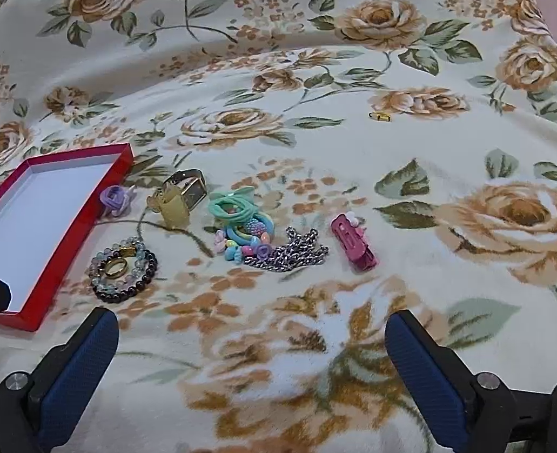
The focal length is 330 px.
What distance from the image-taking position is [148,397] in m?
0.163

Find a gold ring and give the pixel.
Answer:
(123, 267)

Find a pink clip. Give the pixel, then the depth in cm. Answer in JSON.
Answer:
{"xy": [354, 245], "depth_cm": 23.8}

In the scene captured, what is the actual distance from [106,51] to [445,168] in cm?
63.8

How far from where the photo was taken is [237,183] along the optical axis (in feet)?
1.119

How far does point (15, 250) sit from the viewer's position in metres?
0.305

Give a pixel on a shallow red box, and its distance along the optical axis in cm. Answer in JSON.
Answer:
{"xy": [65, 245], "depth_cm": 27.4}

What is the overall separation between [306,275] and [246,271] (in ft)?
0.151

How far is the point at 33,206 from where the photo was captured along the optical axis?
0.368m

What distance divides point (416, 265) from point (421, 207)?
0.224ft

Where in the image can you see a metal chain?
(295, 256)

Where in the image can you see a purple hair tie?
(115, 199)

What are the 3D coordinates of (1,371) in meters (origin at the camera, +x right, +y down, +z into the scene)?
(-0.197, 0.110, 0.161)

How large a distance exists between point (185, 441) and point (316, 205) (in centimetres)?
21.6

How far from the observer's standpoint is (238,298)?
0.222 m

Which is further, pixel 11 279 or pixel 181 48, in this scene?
pixel 181 48

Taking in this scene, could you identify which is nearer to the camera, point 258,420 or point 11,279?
point 258,420

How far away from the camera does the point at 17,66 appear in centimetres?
49.2

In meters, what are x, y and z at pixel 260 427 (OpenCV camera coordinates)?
(-0.007, 0.104, 0.150)

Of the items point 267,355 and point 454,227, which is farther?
point 454,227

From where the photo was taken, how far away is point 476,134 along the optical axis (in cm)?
34.9

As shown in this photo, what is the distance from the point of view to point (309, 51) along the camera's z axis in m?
0.582

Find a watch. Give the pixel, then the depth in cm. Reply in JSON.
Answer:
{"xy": [189, 183], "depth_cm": 32.8}
